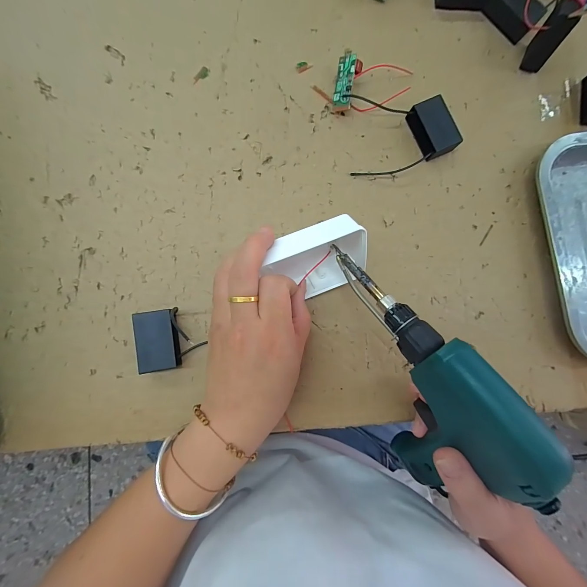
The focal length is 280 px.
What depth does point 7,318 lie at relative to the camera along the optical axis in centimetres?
22.7

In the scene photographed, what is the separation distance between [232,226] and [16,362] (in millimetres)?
208

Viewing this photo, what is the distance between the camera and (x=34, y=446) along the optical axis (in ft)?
0.713

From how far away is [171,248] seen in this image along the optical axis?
9.50 inches

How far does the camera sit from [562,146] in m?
0.249

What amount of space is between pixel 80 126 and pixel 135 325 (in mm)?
185

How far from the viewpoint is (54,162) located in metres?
0.239

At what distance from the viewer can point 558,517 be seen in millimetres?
1101

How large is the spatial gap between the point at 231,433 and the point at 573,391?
0.305 meters

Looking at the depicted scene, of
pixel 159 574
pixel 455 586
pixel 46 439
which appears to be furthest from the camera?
pixel 46 439

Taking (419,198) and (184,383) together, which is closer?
(184,383)

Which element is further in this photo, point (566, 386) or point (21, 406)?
point (566, 386)

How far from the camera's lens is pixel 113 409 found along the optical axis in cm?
22.8

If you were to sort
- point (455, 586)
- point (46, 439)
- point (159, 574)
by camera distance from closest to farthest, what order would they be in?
point (455, 586), point (159, 574), point (46, 439)

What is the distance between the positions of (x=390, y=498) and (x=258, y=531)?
0.111 meters

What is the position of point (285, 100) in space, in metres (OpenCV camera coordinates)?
(-0.008, -0.180, 0.258)

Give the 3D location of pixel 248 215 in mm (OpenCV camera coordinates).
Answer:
(-40, -70, 248)

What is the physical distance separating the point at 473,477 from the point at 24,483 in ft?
4.557

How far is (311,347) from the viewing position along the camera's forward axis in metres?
0.244

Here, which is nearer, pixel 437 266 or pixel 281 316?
pixel 281 316

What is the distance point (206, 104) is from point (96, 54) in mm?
106

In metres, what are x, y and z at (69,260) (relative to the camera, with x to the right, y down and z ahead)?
(-0.189, -0.028, 0.233)

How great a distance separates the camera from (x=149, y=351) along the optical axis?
0.712 feet
